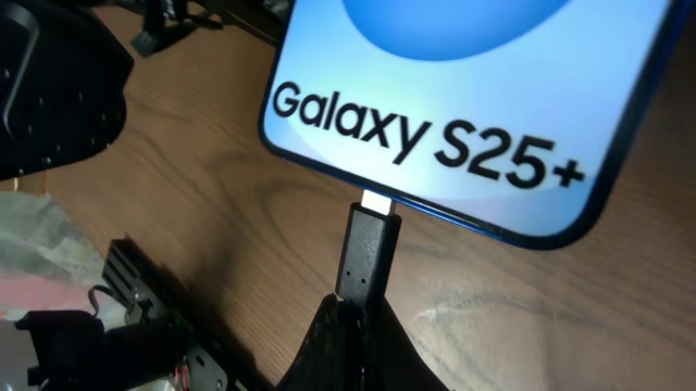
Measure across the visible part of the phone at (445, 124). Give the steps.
Real size ≈ 7.6 cm
Edges: (260, 124), (636, 124)
Apparent size = 636 - 260 = 376 px
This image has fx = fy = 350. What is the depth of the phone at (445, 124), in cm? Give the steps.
Depth = focal length × real size / apparent size = 350 × 7.6 / 376 = 7.1 cm
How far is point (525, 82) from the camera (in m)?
0.062
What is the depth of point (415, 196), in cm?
7.1
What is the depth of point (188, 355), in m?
0.369
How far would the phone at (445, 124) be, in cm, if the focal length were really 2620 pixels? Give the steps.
Depth = focal length × real size / apparent size = 2620 × 7.6 / 376 = 53.0 cm
